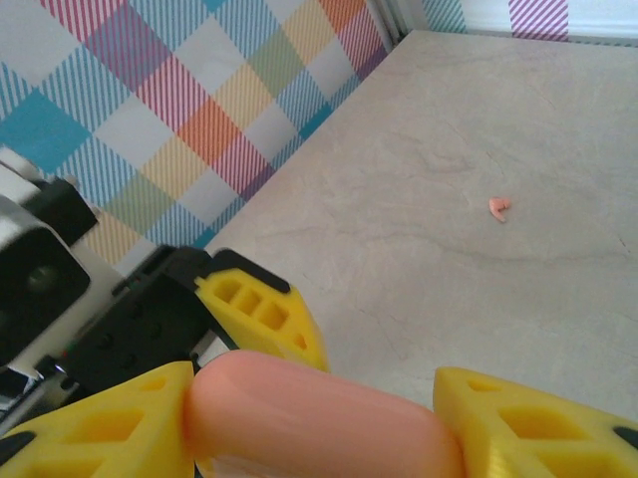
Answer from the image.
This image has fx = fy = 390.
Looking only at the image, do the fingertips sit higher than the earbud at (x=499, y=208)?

No.

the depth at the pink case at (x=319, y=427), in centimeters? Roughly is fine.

7 centimetres.

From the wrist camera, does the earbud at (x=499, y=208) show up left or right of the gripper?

Right.

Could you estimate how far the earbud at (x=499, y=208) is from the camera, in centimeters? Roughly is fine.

46 centimetres.

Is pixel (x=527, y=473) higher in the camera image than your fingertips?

No.

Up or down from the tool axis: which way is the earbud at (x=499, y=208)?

Down.

